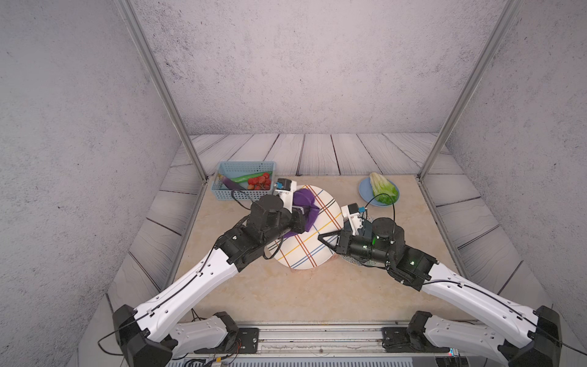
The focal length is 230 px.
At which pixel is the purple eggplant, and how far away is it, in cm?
(231, 185), 117.2 cm
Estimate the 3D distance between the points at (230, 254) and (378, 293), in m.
0.613
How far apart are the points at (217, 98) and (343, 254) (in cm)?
79.8
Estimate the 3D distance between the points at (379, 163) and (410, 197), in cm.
23.3
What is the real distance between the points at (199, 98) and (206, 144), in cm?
23.9
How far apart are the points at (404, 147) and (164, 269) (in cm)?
120.3
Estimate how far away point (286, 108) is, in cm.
98.8
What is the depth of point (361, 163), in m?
1.219
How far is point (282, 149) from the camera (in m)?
1.146
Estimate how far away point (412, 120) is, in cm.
102.5
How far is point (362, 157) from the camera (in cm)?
118.2
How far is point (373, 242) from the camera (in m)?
0.562
